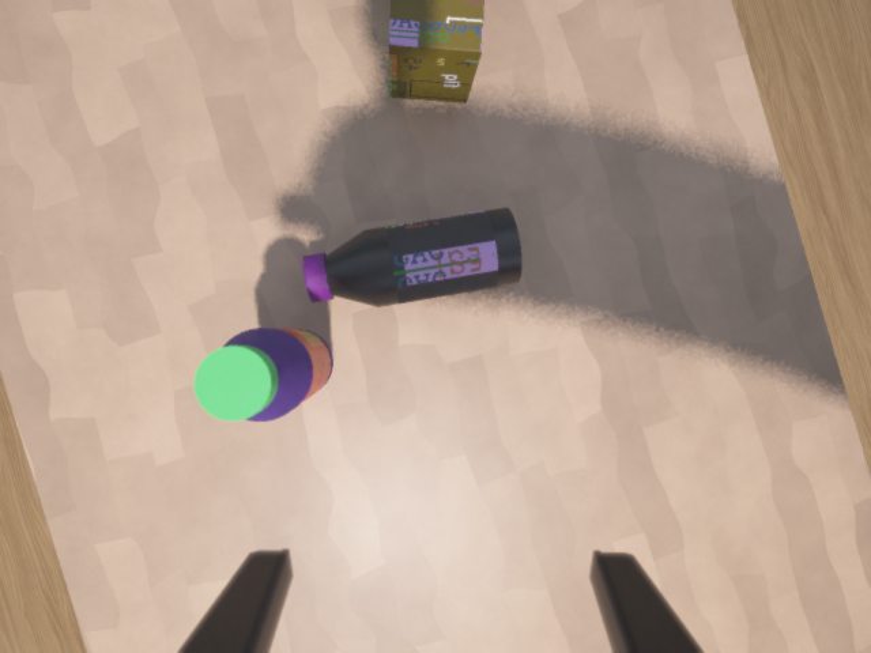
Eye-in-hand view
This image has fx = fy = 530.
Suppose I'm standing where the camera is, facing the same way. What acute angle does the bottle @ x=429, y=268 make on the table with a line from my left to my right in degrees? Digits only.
10
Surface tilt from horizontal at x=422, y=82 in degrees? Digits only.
90
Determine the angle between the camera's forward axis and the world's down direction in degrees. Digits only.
4
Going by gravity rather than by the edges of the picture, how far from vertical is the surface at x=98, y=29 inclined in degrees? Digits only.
90
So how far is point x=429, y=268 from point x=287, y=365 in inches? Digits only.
4
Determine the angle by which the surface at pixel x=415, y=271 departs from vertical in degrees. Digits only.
69
